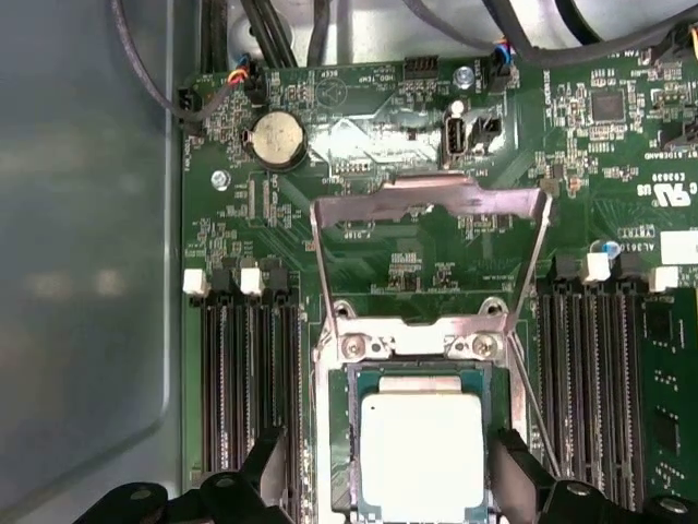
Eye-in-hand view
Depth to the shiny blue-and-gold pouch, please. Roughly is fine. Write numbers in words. not in frame
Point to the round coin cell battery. x=275, y=138
